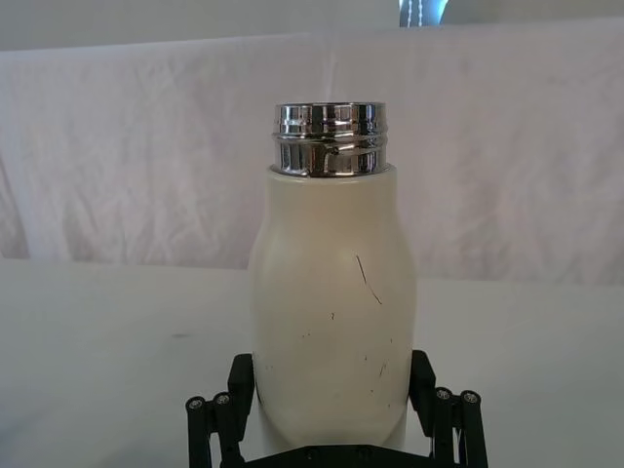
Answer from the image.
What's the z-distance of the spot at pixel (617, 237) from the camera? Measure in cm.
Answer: 52.3
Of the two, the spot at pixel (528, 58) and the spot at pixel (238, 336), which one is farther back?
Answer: spot at pixel (528, 58)
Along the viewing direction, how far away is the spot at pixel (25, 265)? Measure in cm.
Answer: 57.7
